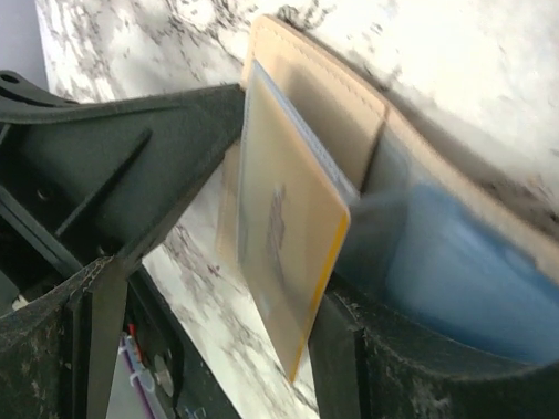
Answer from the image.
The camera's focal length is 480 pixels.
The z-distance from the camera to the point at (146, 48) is 23.3 centimeters.
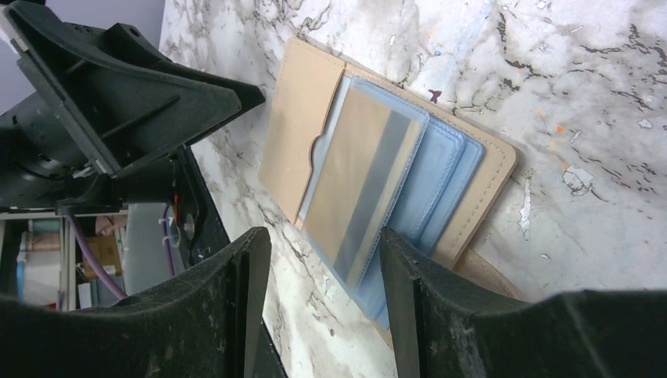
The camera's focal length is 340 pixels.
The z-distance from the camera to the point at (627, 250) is 9.4 centimeters.
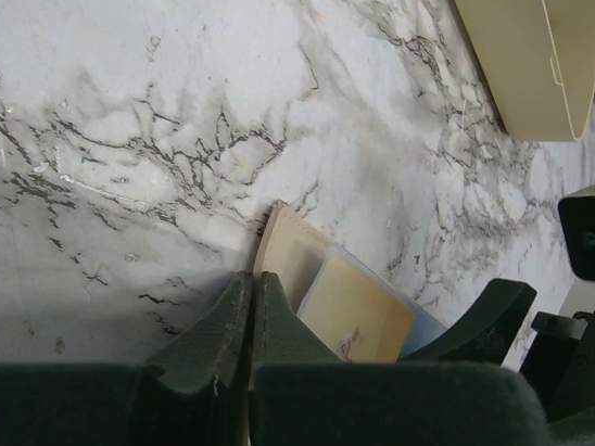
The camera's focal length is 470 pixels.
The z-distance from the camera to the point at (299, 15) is 16.0 centimeters.
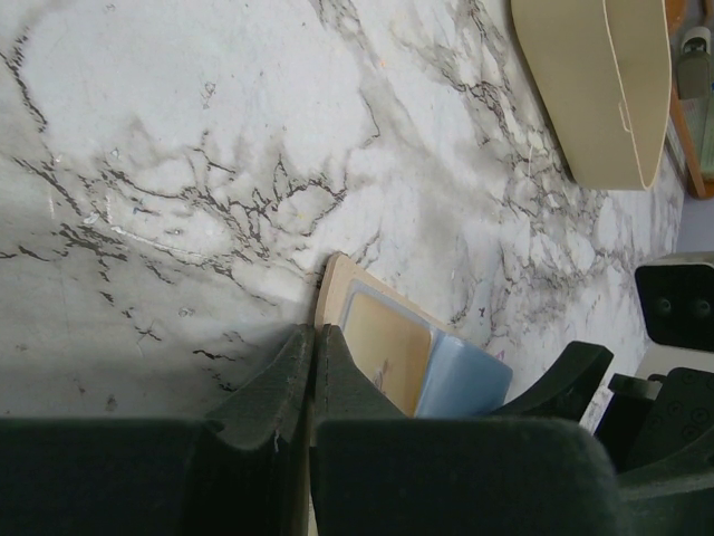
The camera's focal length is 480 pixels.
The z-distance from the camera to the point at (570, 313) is 36.3 centimeters.
